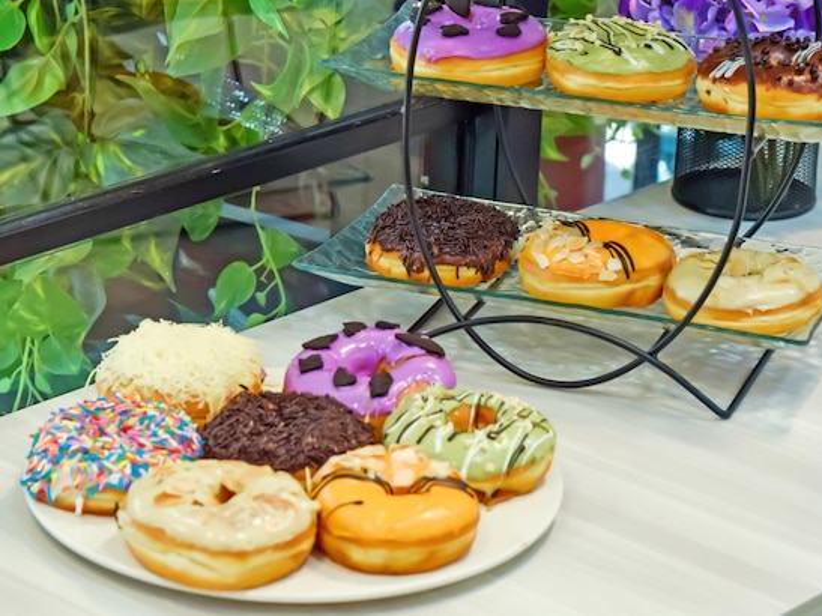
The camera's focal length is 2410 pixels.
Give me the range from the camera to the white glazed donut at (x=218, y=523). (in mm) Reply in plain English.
The estimated depth of the white glazed donut at (x=218, y=523) from the camera is 1099 millimetres.
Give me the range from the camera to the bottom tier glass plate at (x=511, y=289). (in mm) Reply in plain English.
The estimated depth of the bottom tier glass plate at (x=511, y=289) from the camera is 1365 millimetres.
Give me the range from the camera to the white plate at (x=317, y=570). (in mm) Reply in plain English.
The estimated depth of the white plate at (x=317, y=570) from the camera is 1127 millimetres.
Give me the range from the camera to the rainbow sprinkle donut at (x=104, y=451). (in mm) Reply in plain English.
The estimated depth of the rainbow sprinkle donut at (x=104, y=451) from the camera is 1166 millimetres.
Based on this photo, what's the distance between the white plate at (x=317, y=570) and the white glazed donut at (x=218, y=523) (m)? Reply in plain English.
Going straight from the white plate at (x=317, y=570) to the white glazed donut at (x=218, y=523) covers 0.058 metres.
